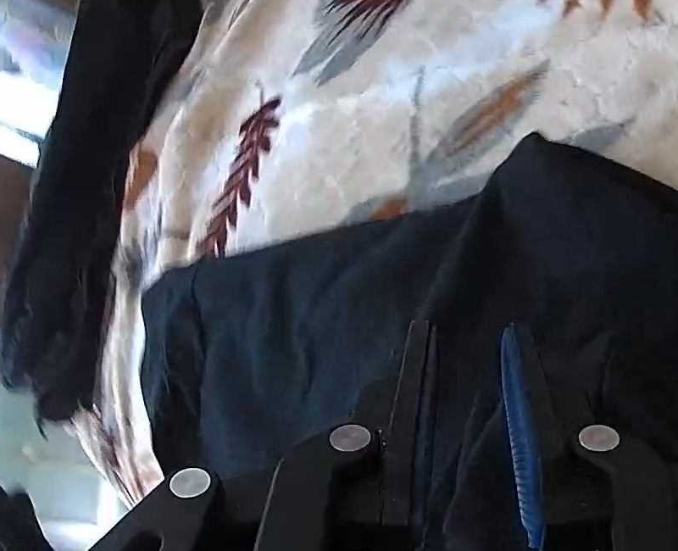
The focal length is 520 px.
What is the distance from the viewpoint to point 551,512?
6.6 centimetres

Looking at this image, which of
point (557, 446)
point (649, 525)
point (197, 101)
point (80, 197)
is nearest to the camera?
point (649, 525)

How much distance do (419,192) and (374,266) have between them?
0.04 m

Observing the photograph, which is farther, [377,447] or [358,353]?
[358,353]

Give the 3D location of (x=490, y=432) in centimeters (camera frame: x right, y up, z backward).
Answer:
(4.5, -5.1, -15.5)

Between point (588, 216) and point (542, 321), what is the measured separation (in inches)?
1.37

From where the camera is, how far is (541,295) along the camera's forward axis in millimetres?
152

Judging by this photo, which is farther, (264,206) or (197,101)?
(197,101)

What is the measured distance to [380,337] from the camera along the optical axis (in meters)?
0.20

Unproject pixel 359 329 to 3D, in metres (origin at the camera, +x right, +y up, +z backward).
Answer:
(0.008, -0.021, -0.205)

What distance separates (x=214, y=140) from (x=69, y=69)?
0.28m

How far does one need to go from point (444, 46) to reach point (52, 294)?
57.3cm

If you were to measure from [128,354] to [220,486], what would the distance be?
41.1 centimetres

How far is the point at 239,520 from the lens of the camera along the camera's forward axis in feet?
0.24

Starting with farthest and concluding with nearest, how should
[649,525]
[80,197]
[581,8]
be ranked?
[80,197] → [581,8] → [649,525]

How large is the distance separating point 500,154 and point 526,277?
61 millimetres

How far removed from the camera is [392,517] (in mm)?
71

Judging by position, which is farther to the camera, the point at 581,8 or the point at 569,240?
the point at 581,8

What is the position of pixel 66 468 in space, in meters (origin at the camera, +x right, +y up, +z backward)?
(-0.695, -0.486, -1.103)

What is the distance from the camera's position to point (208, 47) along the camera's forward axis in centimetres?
53.8

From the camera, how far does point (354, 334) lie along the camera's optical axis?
0.677ft

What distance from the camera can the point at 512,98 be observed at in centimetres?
19.6

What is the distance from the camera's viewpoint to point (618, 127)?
0.15 metres
